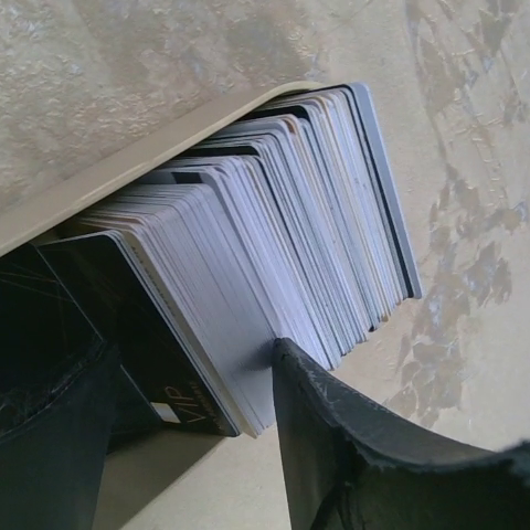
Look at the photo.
How far off is the black VIP card at (86, 258) from whoever took this picture in cm? Answer in a sentence.
The scene depth at the black VIP card at (86, 258) is 12.7 cm.
The black VIP card at (86, 258), left of the hand or right of it? Answer in a sentence.
The black VIP card at (86, 258) is positioned to the gripper's left.
